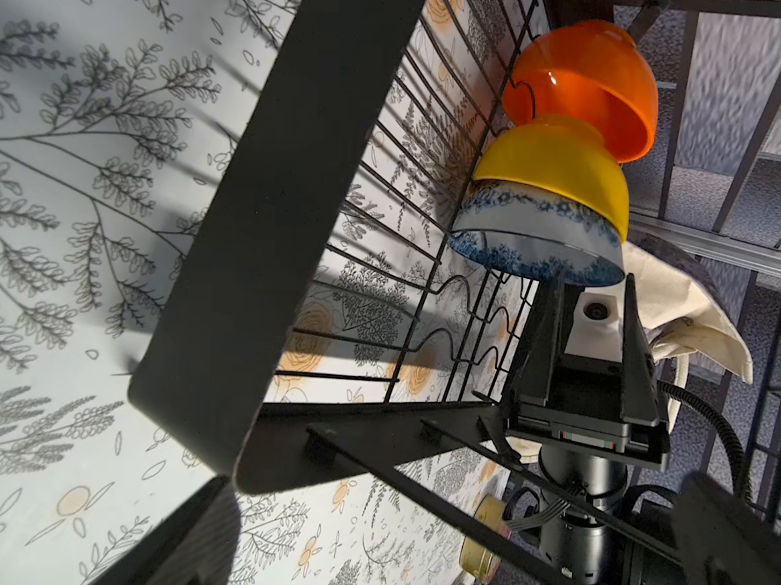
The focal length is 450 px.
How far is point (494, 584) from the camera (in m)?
0.778
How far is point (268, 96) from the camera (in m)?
0.142
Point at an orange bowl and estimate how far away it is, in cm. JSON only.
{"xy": [581, 73], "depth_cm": 26.2}
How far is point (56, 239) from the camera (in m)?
0.125
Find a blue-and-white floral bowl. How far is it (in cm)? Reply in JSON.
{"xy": [533, 234], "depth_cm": 24.4}
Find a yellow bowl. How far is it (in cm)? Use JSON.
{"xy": [550, 153], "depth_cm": 26.1}
